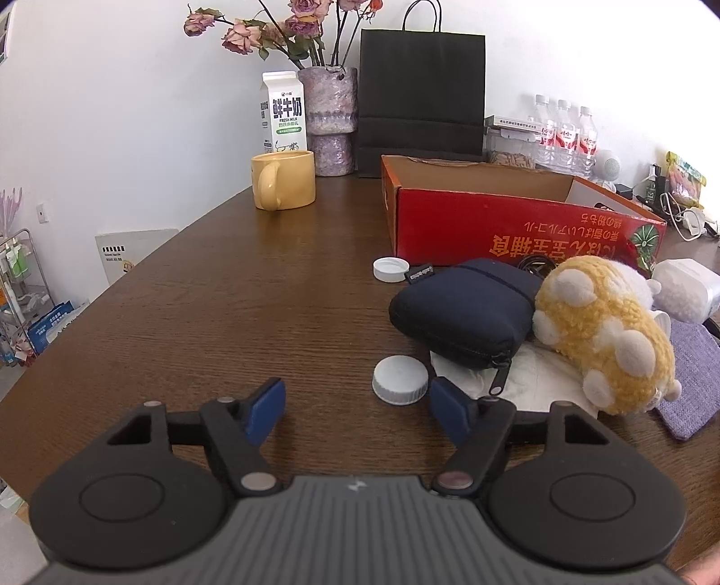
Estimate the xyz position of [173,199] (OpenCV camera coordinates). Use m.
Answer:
(-0.537, -0.294, 0.841)

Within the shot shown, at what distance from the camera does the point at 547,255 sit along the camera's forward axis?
285 millimetres

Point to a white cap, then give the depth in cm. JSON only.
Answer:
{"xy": [399, 379], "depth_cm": 16.9}

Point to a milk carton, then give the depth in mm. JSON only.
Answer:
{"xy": [284, 113], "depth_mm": 557}

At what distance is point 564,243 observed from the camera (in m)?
0.277

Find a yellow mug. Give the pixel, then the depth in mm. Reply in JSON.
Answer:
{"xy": [284, 185], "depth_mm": 440}

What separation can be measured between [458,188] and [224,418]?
1.549 ft

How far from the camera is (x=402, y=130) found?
23.78 inches

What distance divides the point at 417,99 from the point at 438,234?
44.8 cm

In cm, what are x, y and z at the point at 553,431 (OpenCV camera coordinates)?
(5.3, 3.5, 7.5)

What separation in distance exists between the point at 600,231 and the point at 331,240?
0.284 meters

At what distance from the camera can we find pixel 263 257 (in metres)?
0.324

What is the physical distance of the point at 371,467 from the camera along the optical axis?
5.33 inches

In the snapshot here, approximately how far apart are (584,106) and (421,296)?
79.9 cm

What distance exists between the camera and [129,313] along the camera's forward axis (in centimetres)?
24.0

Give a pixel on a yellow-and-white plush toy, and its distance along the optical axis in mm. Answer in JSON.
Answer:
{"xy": [599, 333], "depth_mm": 135}

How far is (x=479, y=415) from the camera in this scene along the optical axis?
98 millimetres

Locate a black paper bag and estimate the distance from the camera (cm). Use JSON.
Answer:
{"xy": [421, 99], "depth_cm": 56.7}

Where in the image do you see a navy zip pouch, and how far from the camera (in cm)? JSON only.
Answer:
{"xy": [468, 311], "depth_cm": 15.7}

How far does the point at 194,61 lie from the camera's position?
63.1 centimetres

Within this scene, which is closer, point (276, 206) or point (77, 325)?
point (77, 325)

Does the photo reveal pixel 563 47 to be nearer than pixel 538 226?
No

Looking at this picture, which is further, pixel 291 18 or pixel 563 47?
pixel 563 47
